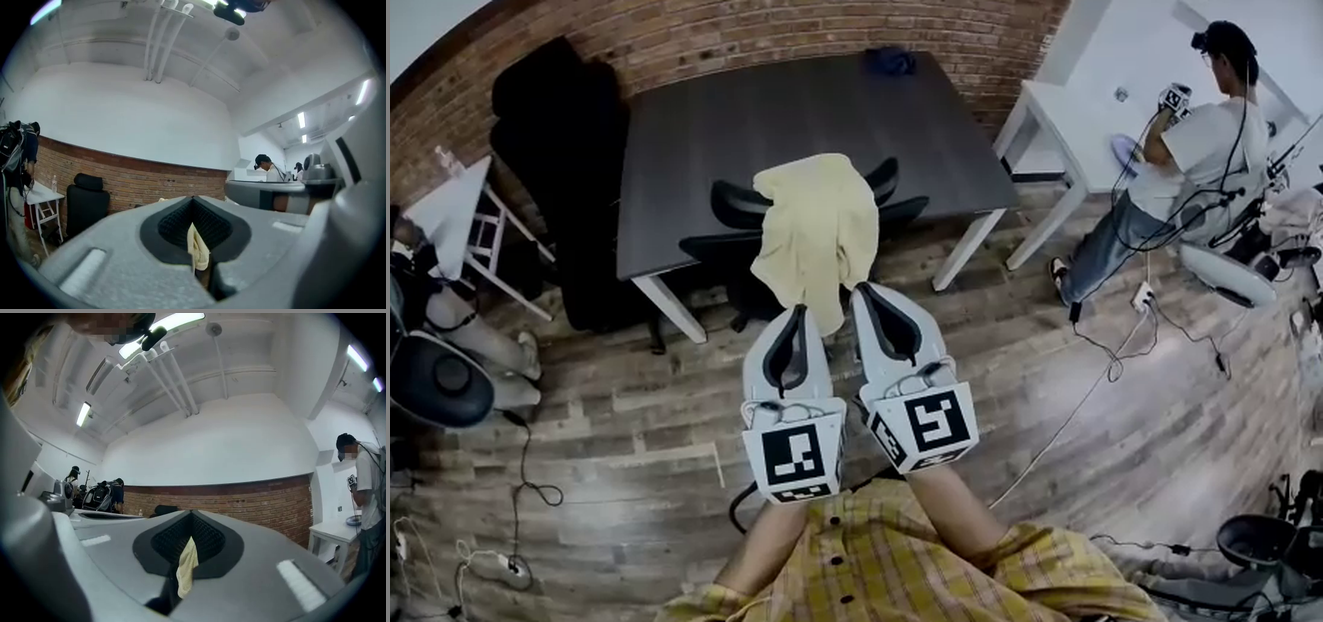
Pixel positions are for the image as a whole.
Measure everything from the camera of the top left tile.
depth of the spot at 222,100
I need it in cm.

205.4 centimetres from the camera.

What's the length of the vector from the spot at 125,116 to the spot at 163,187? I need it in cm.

Somewhere around 108.8 centimetres.

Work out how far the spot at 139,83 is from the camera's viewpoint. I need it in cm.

About 116.3 centimetres.

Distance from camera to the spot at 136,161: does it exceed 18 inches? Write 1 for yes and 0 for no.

1

